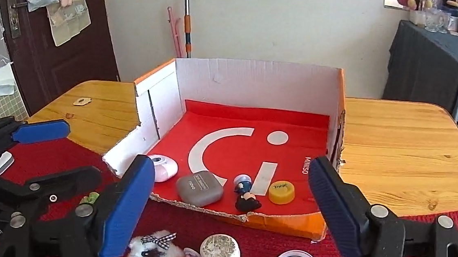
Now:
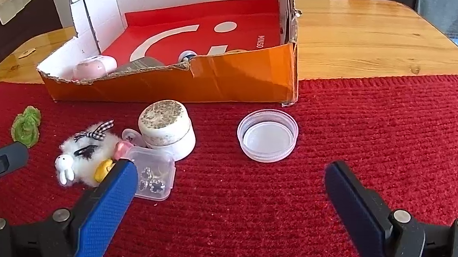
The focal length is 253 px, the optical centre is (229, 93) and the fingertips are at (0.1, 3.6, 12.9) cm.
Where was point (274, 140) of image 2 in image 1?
out of view
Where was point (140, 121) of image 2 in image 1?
[202, 250]
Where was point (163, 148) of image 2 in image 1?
out of view
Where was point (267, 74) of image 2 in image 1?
[304, 227]
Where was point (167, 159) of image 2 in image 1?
out of view
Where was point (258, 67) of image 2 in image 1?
[298, 223]
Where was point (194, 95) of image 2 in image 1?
[244, 225]
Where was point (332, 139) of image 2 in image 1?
out of view
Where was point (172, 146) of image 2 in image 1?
out of view
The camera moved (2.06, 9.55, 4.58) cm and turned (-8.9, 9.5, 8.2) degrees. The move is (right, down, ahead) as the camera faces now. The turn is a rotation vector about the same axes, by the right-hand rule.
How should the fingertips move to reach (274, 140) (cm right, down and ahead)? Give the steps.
Match in image 1: out of view, so can't triangulate
Estimated depth ≈ 16.8 cm
Right of the camera ≈ 3.1 cm
Down from the camera ≈ 3.3 cm
Offset = (right, down, depth) - fingertips = (3.1, 3.3, 16.8) - (0.1, 3.6, 12.9) = (3.0, -0.3, 3.9) cm
Would the fingertips close on that exact spot? no
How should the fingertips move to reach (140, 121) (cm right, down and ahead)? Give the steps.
Match in image 1: (202, 250)
Lens distortion: too large to triangulate
Estimated depth ≈ 16.2 cm
Right of the camera ≈ -6.0 cm
Down from the camera ≈ 1.9 cm
Offset = (right, down, depth) - fingertips = (-6.0, 1.9, 16.2) - (0.1, 3.6, 12.9) = (-6.1, -1.7, 3.3) cm
Would the fingertips close on that exact spot? no
